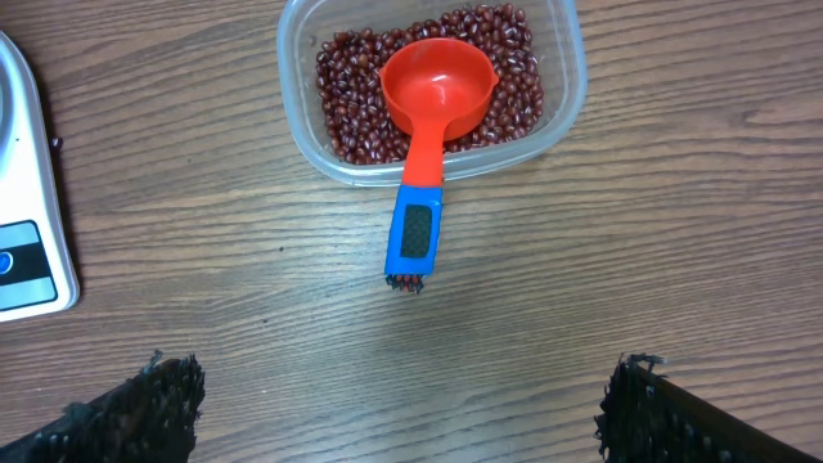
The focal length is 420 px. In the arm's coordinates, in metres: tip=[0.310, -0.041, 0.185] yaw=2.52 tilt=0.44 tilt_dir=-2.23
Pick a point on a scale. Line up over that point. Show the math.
Scale: pixel (39, 278)
Where the gripper would land: (405, 281)
Gap right in the picture: about -0.245 m
Gap up in the picture: about 0.003 m
Picture right, in the arm's axes = (cos(yaw), sin(yaw)) = (cos(2.52), sin(2.52)) = (-0.813, 0.582)
Picture up, in the arm's axes = (-sin(yaw), cos(yaw)) = (-0.582, -0.813)
Move = gap right * picture right + gap up * picture up = -0.245 * (-0.813, 0.582) + 0.003 * (-0.582, -0.813) = (0.197, -0.145) m
Target = tip + move = (0.310, -0.041) + (0.197, -0.145) = (0.507, -0.186) m
Distance to move = sqrt(0.197^2 + (-0.145)^2) = 0.245 m
Already lined up (within 0.02 m)? 0.245 >= 0.02, so no
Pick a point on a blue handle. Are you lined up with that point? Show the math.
Blue handle: pixel (409, 256)
Where the gripper would land: (405, 281)
Gap right in the picture: about 0.002 m
Gap up in the picture: about 0.023 m
Picture right, in the arm's axes = (cos(yaw), sin(yaw)) = (cos(2.52), sin(2.52)) = (-0.813, 0.582)
Picture up, in the arm's axes = (-sin(yaw), cos(yaw)) = (-0.582, -0.813)
Move = gap right * picture right + gap up * picture up = 0.002 * (-0.813, 0.582) + 0.023 * (-0.582, -0.813) = (-0.015, -0.018) m
Target = tip + move = (0.310, -0.041) + (-0.015, -0.018) = (0.295, -0.059) m
Distance to move = sqrt((-0.015)^2 + (-0.018)^2) = 0.023 m
Lined up (within 0.02 m)? 0.023 >= 0.02, so no
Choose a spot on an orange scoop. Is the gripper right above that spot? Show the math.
Orange scoop: pixel (439, 77)
Where the gripper would land: (405, 281)
Gap right in the picture: about 0.021 m
Gap up in the picture: about 0.133 m
Picture right, in the arm's axes = (cos(yaw), sin(yaw)) = (cos(2.52), sin(2.52)) = (-0.813, 0.582)
Picture up, in the arm's axes = (-sin(yaw), cos(yaw)) = (-0.582, -0.813)
Move = gap right * picture right + gap up * picture up = 0.021 * (-0.813, 0.582) + 0.133 * (-0.582, -0.813) = (-0.094, -0.096) m
Target = tip + move = (0.310, -0.041) + (-0.094, -0.096) = (0.216, -0.137) m
Distance to move = sqrt((-0.094)^2 + (-0.096)^2) = 0.134 m
Lined up (within 0.02 m)? 0.134 >= 0.02, so no
